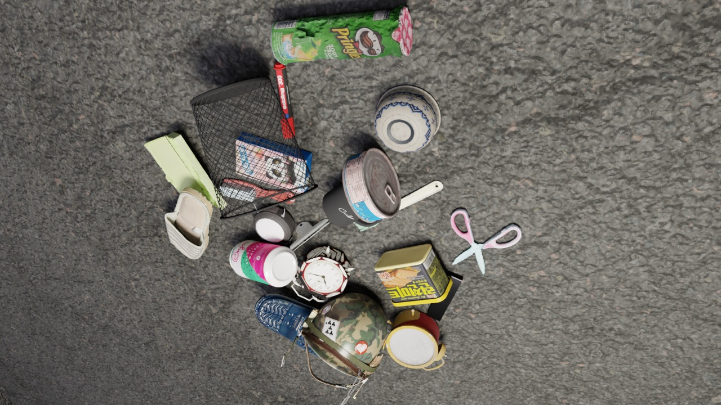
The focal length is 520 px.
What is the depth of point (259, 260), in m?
1.119
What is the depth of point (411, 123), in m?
0.852
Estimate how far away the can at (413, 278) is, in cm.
107.8
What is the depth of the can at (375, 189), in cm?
93.7
